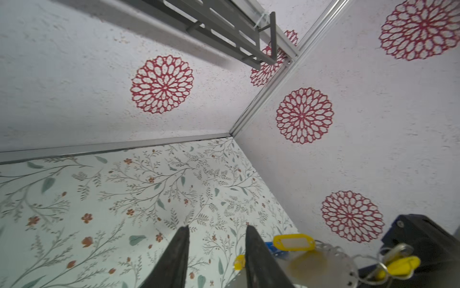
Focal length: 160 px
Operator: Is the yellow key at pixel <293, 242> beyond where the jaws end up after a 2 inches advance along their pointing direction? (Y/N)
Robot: Y
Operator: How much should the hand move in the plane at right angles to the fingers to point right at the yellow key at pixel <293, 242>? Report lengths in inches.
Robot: right 3.8, then down 4.0
